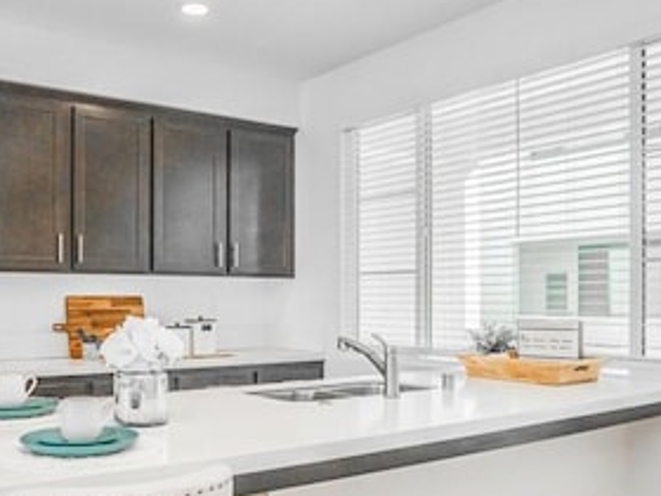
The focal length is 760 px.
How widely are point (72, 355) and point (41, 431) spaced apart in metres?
2.61

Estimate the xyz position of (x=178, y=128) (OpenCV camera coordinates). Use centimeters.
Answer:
(-93, -71, 459)

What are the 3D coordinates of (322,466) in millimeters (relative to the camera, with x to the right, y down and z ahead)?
(-23, 540, 1839)

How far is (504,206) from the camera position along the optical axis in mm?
3991

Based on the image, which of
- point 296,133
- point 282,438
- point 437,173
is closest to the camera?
point 282,438

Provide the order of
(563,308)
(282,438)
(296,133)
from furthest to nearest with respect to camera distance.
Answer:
(296,133) > (563,308) > (282,438)

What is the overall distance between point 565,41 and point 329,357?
2354 mm

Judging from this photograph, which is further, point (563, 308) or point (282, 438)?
point (563, 308)

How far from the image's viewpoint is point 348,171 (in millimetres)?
4994

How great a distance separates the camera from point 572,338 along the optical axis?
318cm

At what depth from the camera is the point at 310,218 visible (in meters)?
5.18

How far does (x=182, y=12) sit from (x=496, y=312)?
2.25 metres

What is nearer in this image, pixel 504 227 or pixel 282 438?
pixel 282 438

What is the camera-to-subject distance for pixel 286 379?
184 inches

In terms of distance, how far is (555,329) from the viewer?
3232 millimetres

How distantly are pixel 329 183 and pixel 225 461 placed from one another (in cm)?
355

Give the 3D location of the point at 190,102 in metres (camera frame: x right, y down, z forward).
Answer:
(-0.91, -0.91, 4.88)

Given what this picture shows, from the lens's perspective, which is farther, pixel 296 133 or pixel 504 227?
pixel 296 133

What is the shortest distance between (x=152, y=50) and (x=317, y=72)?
43.4 inches

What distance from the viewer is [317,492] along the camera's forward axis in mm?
2102

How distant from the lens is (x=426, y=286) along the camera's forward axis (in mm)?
4403

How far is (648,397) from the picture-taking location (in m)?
2.97

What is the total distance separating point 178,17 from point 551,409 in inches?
111
